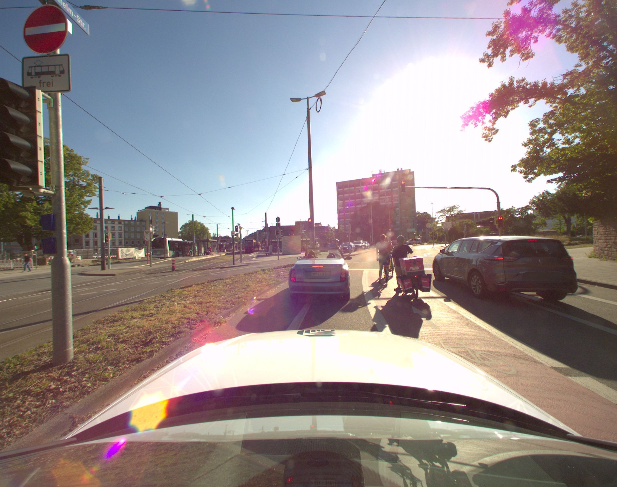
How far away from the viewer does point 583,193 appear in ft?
38.9

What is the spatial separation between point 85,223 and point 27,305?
44995 mm

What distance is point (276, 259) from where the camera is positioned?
2493cm

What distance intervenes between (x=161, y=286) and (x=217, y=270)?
6401mm

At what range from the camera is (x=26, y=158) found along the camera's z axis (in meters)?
2.54

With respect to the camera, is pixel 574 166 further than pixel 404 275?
Yes

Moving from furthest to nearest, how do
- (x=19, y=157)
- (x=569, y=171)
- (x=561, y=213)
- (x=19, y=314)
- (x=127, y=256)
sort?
1. (x=127, y=256)
2. (x=561, y=213)
3. (x=569, y=171)
4. (x=19, y=314)
5. (x=19, y=157)

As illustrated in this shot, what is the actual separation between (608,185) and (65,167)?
1970 centimetres

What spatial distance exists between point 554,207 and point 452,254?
12.6 meters

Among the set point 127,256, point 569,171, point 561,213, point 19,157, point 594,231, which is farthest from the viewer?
point 127,256

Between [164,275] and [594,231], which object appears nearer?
[164,275]

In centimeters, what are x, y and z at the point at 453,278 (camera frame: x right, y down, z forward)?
(465, 117, 762)

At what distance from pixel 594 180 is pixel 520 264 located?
1356cm

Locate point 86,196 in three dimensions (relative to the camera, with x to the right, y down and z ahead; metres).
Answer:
(-44.96, -8.98, 45.93)

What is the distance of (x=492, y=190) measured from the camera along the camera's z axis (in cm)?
1668

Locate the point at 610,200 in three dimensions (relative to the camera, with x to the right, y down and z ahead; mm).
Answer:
(15851, -2182, 12298)

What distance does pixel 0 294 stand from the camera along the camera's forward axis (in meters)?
9.31

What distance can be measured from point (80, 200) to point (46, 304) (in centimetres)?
4830

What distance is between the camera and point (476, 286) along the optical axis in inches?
243

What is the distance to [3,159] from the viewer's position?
8.57 ft

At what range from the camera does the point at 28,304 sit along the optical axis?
23.5 feet

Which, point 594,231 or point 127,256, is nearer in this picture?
point 594,231

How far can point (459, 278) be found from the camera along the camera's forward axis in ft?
23.5
